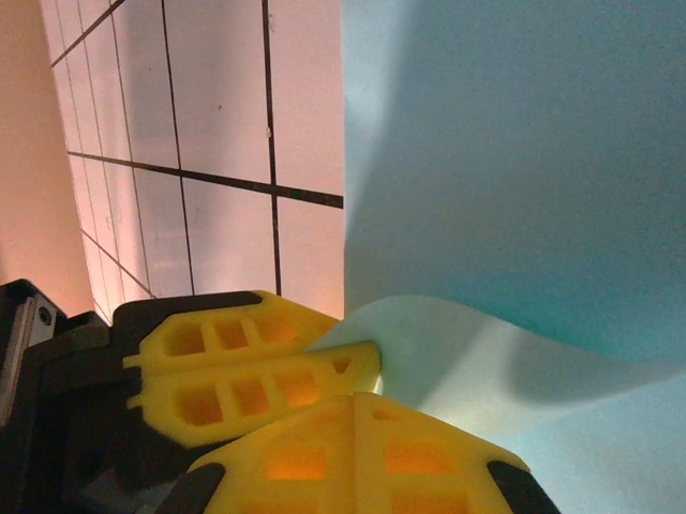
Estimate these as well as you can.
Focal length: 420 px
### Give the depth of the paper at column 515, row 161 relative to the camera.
Around 8.5 cm

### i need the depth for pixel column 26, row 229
Around 57.0 cm

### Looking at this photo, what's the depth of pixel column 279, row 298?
Around 12.9 cm

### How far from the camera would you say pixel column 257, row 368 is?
Around 10.8 cm

